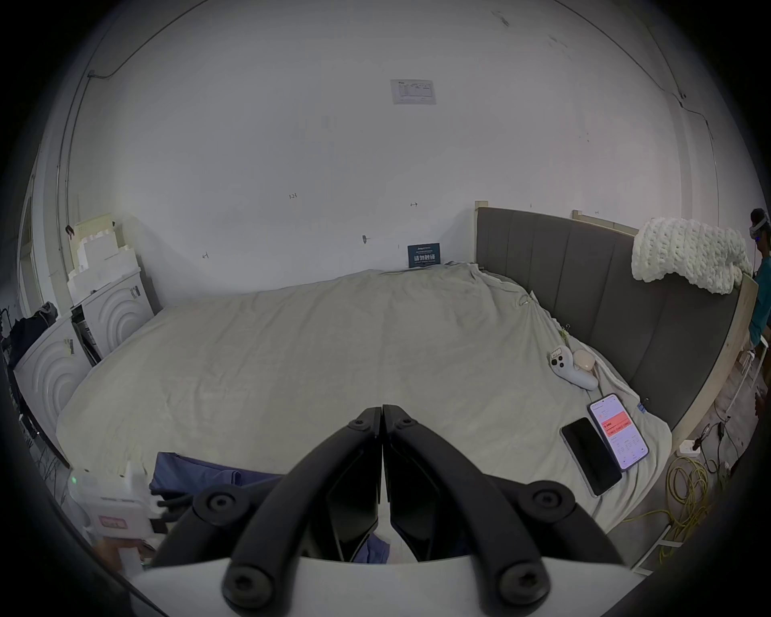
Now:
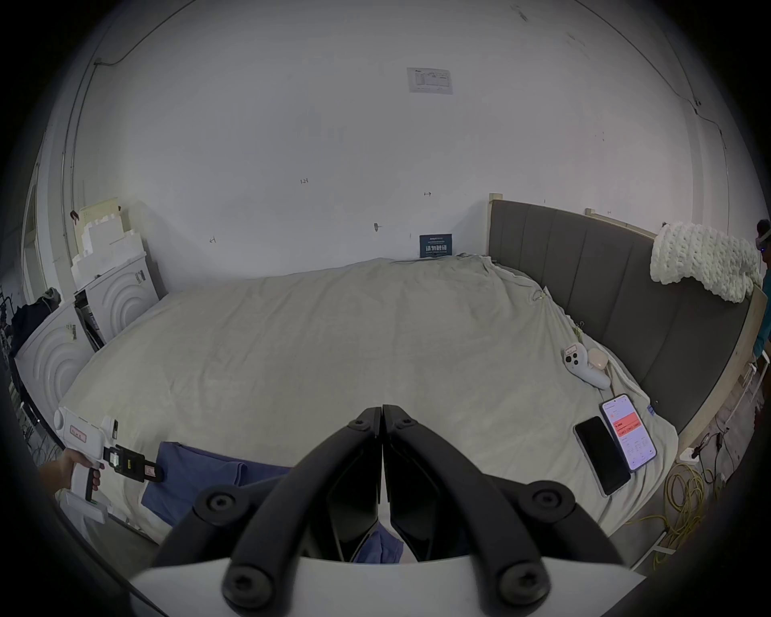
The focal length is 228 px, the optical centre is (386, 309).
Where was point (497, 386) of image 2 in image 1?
[482, 391]
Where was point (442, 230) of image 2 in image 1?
[429, 240]
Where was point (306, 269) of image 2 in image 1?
[297, 282]
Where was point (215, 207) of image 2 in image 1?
[207, 223]
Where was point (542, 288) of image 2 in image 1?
[528, 293]
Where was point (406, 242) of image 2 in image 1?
[394, 252]
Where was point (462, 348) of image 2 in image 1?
[447, 355]
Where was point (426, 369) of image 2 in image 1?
[412, 378]
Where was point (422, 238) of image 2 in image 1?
[410, 248]
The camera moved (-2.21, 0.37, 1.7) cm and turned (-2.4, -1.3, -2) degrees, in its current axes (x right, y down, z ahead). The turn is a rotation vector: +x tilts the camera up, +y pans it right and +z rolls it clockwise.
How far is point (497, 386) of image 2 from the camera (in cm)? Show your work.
Match in image 1: (482, 391)
Lens distortion: too large to triangulate
Depth ~ 39.4 cm
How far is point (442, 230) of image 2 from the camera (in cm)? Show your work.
Match in image 1: (429, 240)
Lens distortion: small
Corrected for the turn = (429, 240) rotated by (2.4, 1.3, 2) degrees = (438, 231)
Parallax in x = 438 - 442 = -4 px, too small to triangulate
Depth ~ 114.4 cm
